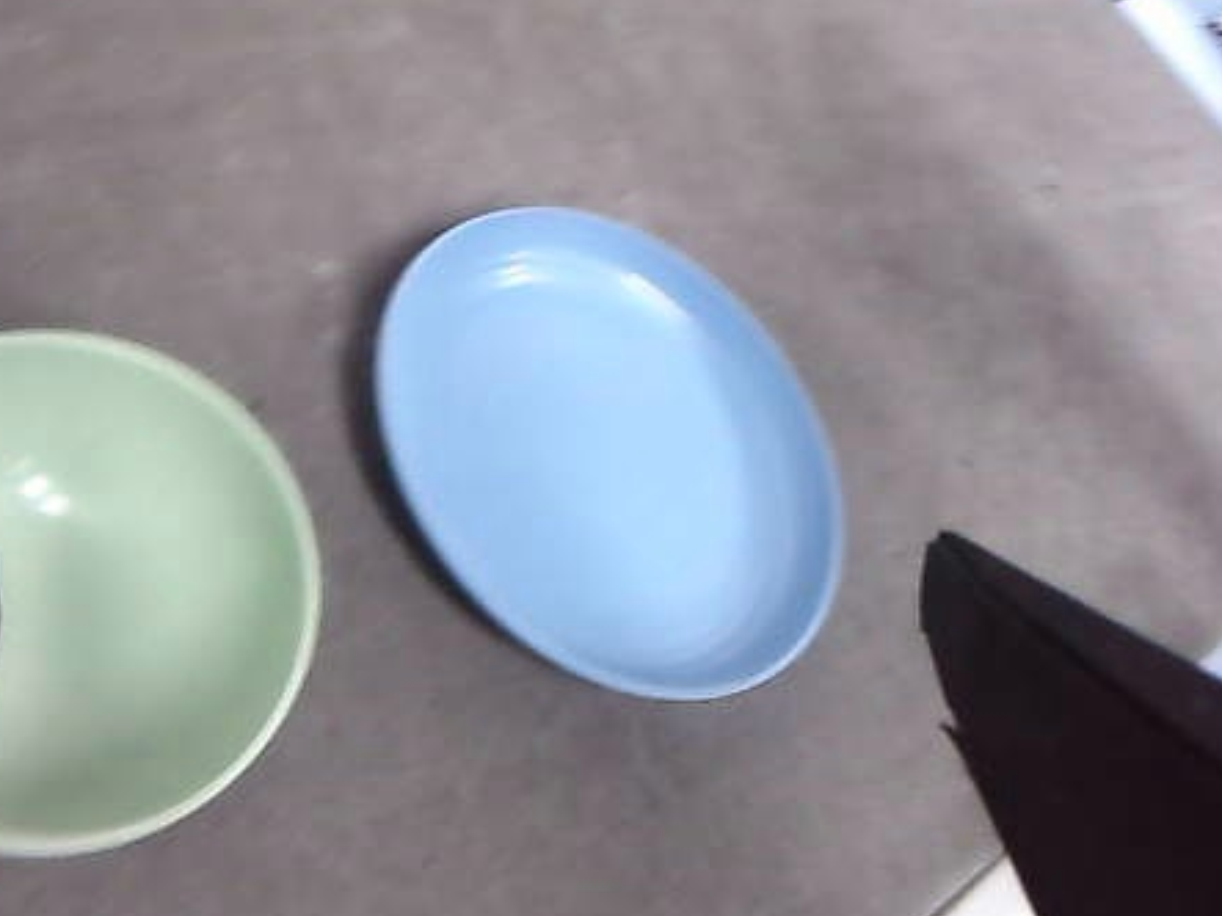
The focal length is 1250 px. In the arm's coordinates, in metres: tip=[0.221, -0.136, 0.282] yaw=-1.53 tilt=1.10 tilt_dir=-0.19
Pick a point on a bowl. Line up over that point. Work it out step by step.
Bowl: at (37, 583)
Going straight down, the gripper lands: below the image
Error right in the image: about -0.024 m
Error up in the image: about 0.110 m
Image right, in the arm's axes = (cos(yaw), sin(yaw)) = (cos(-1.53), sin(-1.53)) = (0.041, -0.999)
Image up, in the arm's axes = (-sin(yaw), cos(yaw)) = (0.999, 0.041)
Move = error right * image right + error up * image up = -0.024 * (0.041, -0.999) + 0.110 * (0.999, 0.041) = (0.109, 0.028) m
New position = tip + move = (0.221, -0.136) + (0.109, 0.028) = (0.330, -0.108) m
Length of the move = sqrt(0.109^2 + 0.028^2) = 0.113 m
Already lined up (within 0.02 m)? 0.113 >= 0.02, so no
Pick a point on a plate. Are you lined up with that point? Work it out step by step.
Plate: at (613, 448)
Going straight down, the gripper lands: below the image
Error right in the image: about 0.177 m
Error up in the image: about 0.206 m
Image right, in the arm's axes = (cos(yaw), sin(yaw)) = (cos(-1.53), sin(-1.53)) = (0.041, -0.999)
Image up, in the arm's axes = (-sin(yaw), cos(yaw)) = (0.999, 0.041)
Move = error right * image right + error up * image up = 0.177 * (0.041, -0.999) + 0.206 * (0.999, 0.041) = (0.213, -0.168) m
New position = tip + move = (0.221, -0.136) + (0.213, -0.168) = (0.434, -0.304) m
Length of the move = sqrt(0.213^2 + (-0.168)^2) = 0.271 m
Lined up (within 0.02 m)? 0.271 >= 0.02, so no
